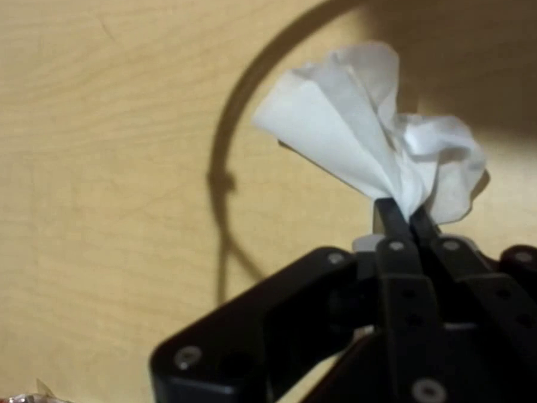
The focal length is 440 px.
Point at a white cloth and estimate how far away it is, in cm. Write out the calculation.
Pixel: (407, 156)
Edge pixels: (296, 69), (475, 184)
Size in pixels = √((475 - 296)² + (184 - 69)²) = 213 px
True size ≈ 7.9 cm
Distance = focal length × true size / size in pixels = 440 × 7.9 / 213 = 16.3 cm
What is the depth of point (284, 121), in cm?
16.7
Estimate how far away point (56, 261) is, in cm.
27.6
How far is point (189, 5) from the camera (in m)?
0.229
